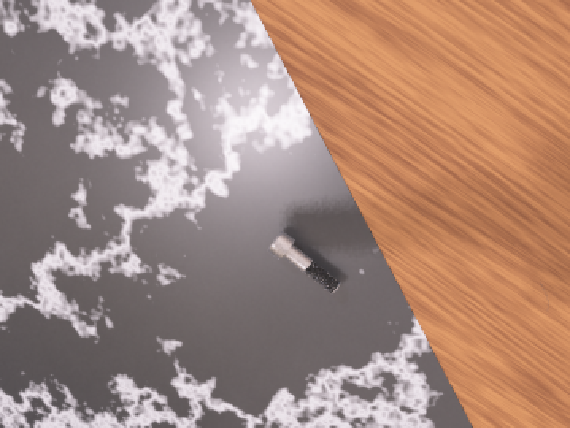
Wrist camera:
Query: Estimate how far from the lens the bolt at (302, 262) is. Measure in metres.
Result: 0.190m.
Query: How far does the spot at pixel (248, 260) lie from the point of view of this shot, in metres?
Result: 0.203m.
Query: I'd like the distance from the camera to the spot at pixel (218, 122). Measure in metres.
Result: 0.190m.
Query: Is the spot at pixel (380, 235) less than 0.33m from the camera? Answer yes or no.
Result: Yes.
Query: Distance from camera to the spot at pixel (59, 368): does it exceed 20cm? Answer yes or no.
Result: Yes.
